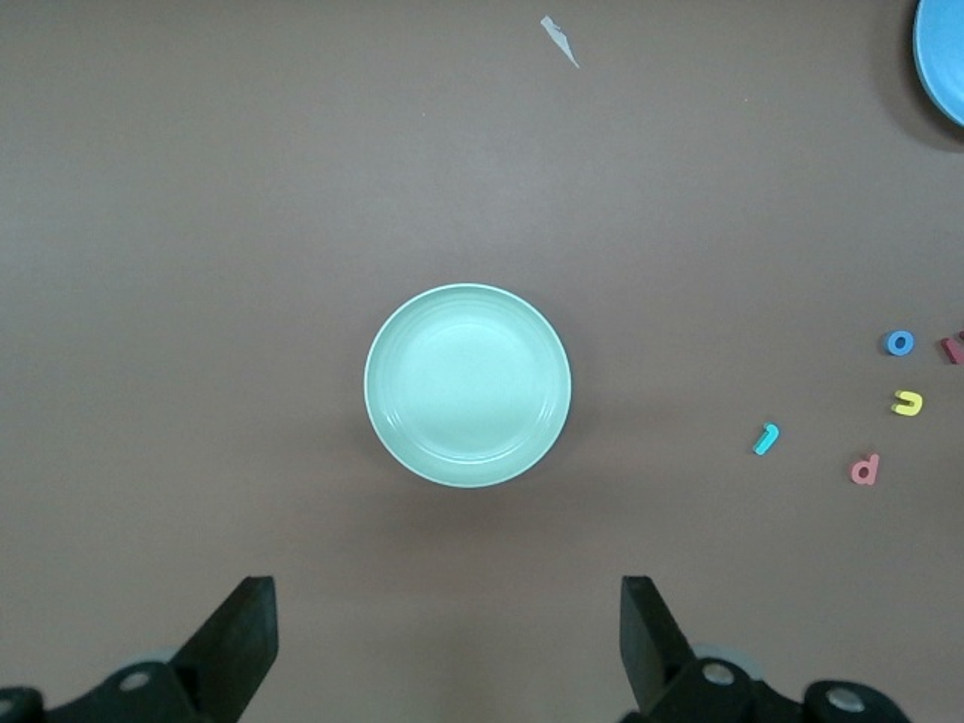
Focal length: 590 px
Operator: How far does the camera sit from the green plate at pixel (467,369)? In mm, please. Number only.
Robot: 575
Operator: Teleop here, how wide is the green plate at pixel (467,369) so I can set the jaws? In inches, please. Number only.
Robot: 7.7
